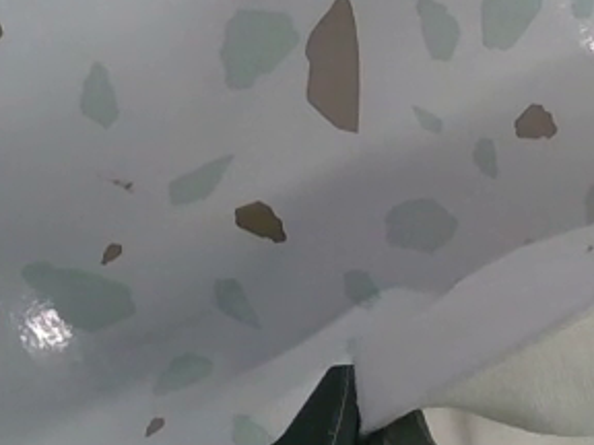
Depth-wise, the spot at pixel [227, 394] exceeds the spot at pixel [535, 384] by 3.1 centimetres.
A string stretched from the spot at pixel [508, 11] to the spot at pixel [535, 384] would measure 8.1 centimetres.
The distance between the lens and the spot at pixel [508, 11] is 17.4 centimetres.
The distance from the camera to the spot at pixel [465, 124] is 18.0 centimetres.
In camera coordinates, the spot at pixel [514, 137] has a depth of 18.3 centimetres.
The direct distance between the spot at pixel [277, 305] and the spot at pixel [444, 116] works out to 5.7 centimetres.
Relative to the camera, the spot at pixel [444, 116] sits at a depth of 17.8 centimetres.
Measured in 3D, the distance from the spot at pixel [465, 124] to the spot at pixel [514, 137] is 1.3 centimetres.
